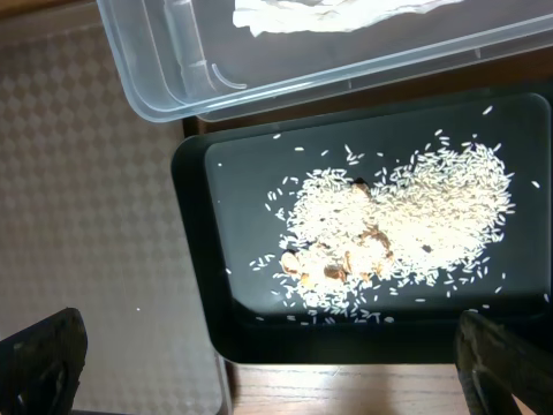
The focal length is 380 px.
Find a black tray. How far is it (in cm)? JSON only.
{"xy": [546, 121], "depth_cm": 24.6}
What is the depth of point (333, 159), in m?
0.284
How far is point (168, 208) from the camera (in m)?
0.325
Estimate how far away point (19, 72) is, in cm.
32.5
